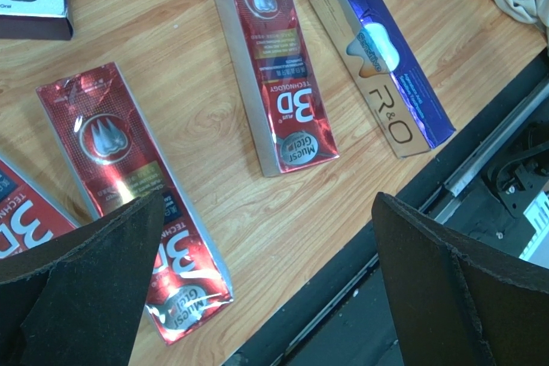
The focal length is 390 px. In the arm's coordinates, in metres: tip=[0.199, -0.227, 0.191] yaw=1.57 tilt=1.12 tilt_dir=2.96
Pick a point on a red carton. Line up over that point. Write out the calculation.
Red carton: at (289, 125)
Going straight down, the gripper lands at: (198, 219)
Gap right in the image ~ 0.071 m
Gap up in the image ~ 0.077 m
Image right, in the arm's axes = (cos(yaw), sin(yaw)) = (cos(1.57), sin(1.57)) = (0.001, 1.000)
Image up, in the arm's axes = (-sin(yaw), cos(yaw)) = (-1.000, 0.001)
Move = gap right * image right + gap up * image up = 0.071 * (0.001, 1.000) + 0.077 * (-1.000, 0.001) = (-0.077, 0.071) m
New position = tip + move = (0.199, -0.227) + (-0.077, 0.071) = (0.122, -0.156) m
Distance to move = sqrt((-0.077)**2 + 0.071**2) = 0.105 m
Already lined up (within 0.02 m)? 0.105 >= 0.02, so no
